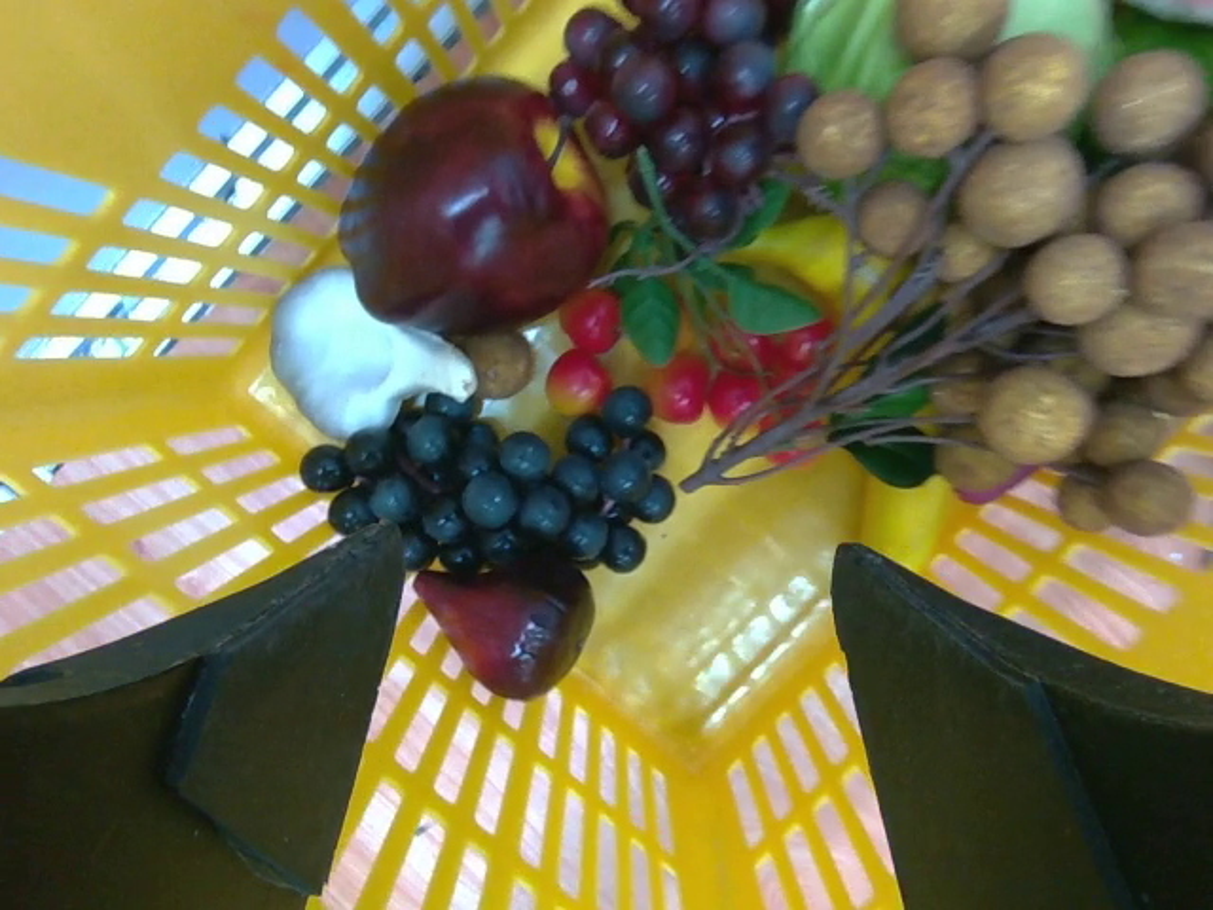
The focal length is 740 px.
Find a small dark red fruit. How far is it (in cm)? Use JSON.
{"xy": [508, 630], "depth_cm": 24.0}
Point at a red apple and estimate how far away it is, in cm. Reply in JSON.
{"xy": [465, 213], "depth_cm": 21.4}
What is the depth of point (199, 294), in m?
0.235
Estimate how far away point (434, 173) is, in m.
0.212
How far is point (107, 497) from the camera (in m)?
0.200
